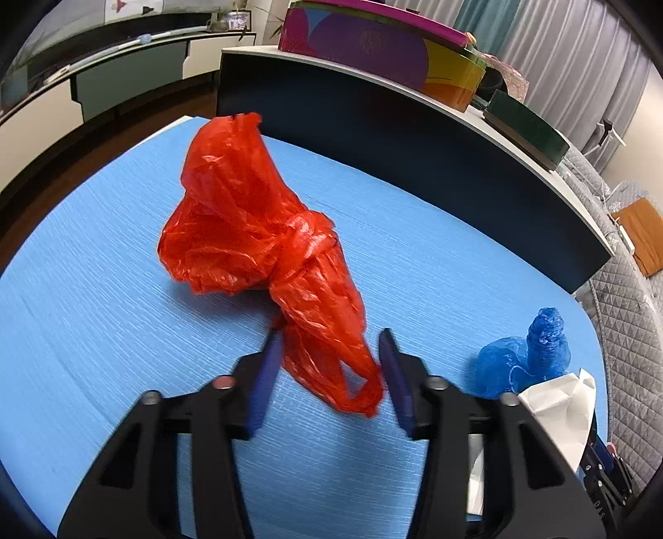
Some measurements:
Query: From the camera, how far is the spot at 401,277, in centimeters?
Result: That's 18.2 cm.
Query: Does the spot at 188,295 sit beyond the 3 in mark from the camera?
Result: yep
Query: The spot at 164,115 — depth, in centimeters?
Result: That's 92.3 cm.
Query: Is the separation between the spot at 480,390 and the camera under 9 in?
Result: yep
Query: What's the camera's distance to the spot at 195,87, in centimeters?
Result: I'd say 115.9 cm.
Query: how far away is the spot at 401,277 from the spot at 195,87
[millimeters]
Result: Best guess: 1806 mm.
